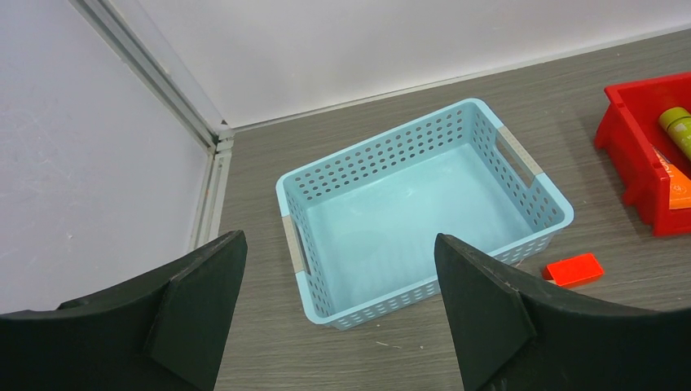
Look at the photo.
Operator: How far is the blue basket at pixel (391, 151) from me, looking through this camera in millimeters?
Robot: 495 millimeters
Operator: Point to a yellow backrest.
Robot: There isn't a yellow backrest in this view.
